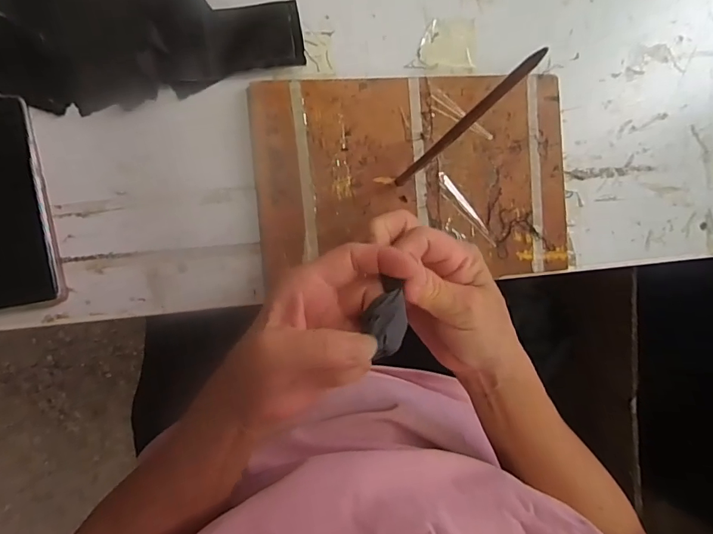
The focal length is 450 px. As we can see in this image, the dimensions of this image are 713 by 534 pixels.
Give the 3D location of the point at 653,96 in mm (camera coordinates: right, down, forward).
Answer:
(285, -164, 434)

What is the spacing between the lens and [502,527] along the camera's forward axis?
26.5cm

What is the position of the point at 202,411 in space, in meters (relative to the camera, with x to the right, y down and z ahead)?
(-0.092, 0.086, 0.268)

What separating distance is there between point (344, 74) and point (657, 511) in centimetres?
93.7

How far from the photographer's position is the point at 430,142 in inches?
15.59

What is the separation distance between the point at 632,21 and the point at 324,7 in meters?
0.298

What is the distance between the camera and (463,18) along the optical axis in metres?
0.407

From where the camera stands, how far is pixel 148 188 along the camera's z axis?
376mm

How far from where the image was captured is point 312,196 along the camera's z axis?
381 millimetres

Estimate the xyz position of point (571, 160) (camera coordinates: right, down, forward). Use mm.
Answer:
(202, -101, 425)

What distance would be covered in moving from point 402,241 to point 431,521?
0.159 m

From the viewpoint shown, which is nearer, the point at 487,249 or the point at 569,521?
the point at 569,521

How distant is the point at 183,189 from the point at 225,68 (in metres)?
0.105

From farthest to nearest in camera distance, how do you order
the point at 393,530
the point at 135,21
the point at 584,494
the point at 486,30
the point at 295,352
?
the point at 486,30
the point at 135,21
the point at 584,494
the point at 393,530
the point at 295,352

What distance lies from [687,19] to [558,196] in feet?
0.736

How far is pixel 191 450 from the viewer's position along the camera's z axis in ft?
0.898

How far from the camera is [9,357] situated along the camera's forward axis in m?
1.104

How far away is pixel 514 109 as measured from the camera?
404mm

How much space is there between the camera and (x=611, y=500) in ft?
1.064

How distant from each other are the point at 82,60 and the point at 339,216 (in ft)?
0.782

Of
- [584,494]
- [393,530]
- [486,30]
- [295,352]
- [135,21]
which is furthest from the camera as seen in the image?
[486,30]

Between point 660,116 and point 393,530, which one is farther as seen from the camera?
point 660,116

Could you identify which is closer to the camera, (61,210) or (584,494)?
(584,494)
